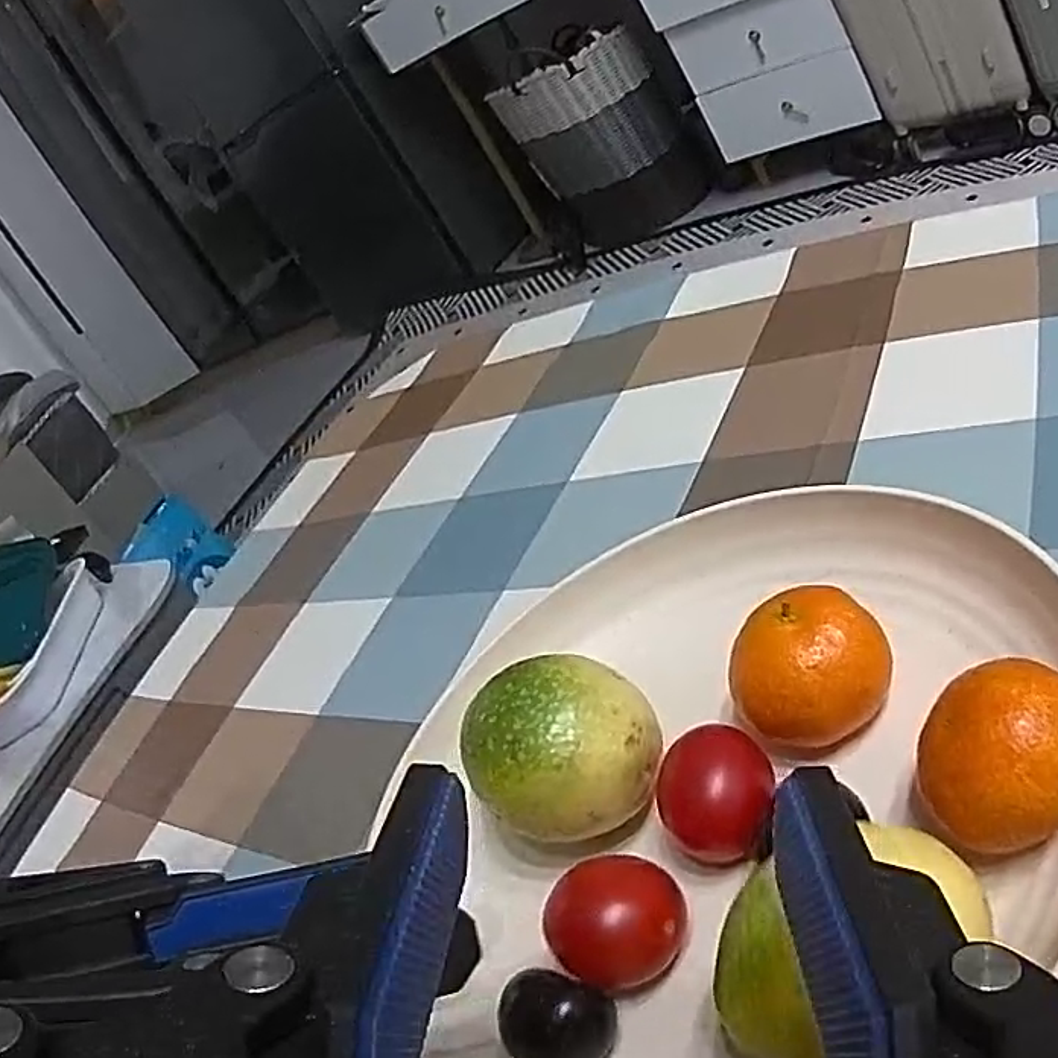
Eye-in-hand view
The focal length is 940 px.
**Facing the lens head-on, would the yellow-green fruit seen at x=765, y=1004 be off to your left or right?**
left

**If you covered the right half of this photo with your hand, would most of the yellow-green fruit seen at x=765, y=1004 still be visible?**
no

